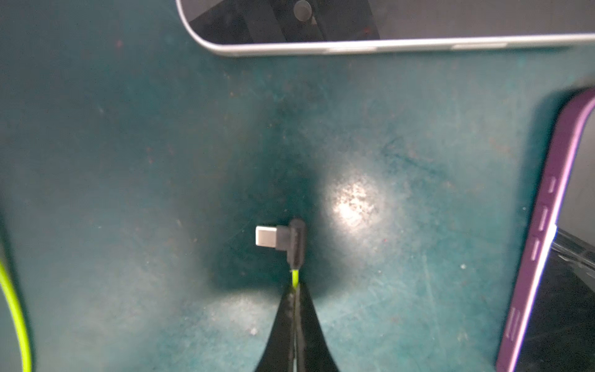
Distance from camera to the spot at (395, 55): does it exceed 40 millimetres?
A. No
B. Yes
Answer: B.
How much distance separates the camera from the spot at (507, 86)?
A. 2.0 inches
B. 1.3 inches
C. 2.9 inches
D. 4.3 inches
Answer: C.
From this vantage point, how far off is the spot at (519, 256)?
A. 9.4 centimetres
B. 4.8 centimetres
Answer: A.
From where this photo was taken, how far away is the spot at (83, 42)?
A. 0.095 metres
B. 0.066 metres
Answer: B.
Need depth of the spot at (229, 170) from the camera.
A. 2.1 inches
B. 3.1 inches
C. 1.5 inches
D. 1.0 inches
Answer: B.
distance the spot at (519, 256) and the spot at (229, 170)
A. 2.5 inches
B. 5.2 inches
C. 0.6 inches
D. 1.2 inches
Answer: B.
